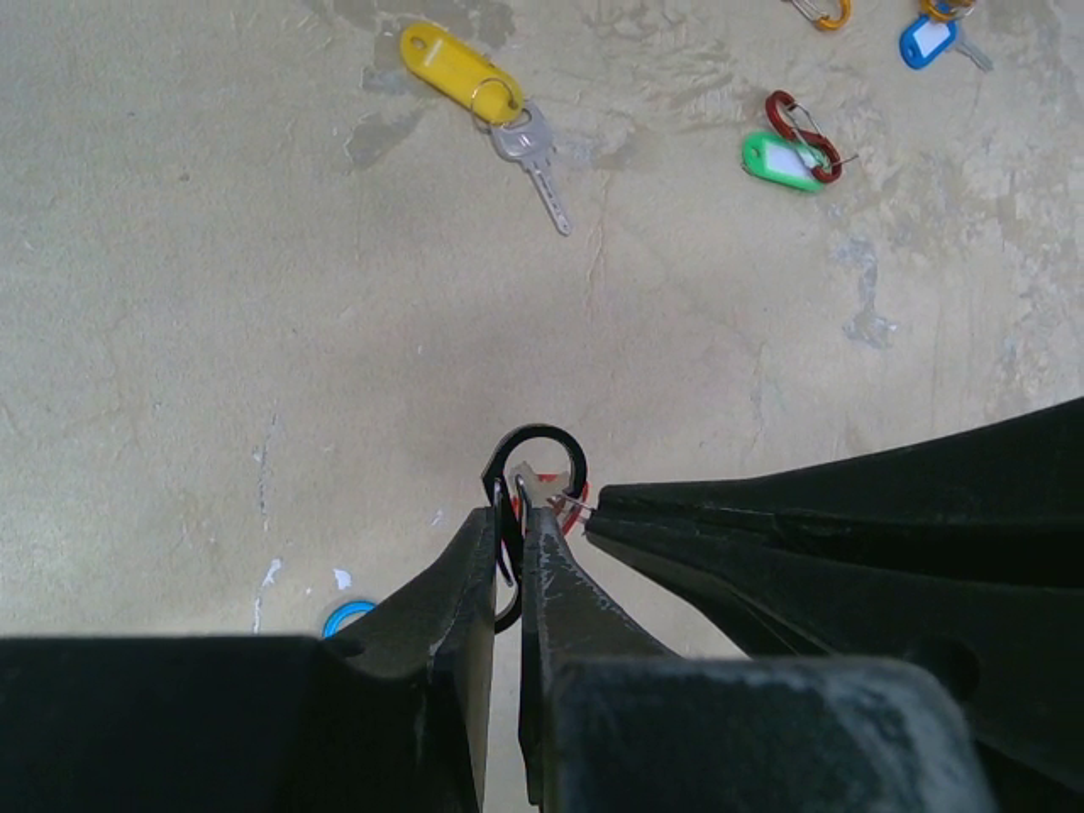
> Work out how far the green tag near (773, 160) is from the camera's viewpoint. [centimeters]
The camera is 30.2 centimeters from the green tag near (773, 160).
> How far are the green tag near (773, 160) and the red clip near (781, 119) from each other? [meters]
roughly 0.020 meters
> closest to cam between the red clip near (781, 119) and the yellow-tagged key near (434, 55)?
The closer one is the yellow-tagged key.
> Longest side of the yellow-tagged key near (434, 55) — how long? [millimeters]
It comes to about 49 millimeters.
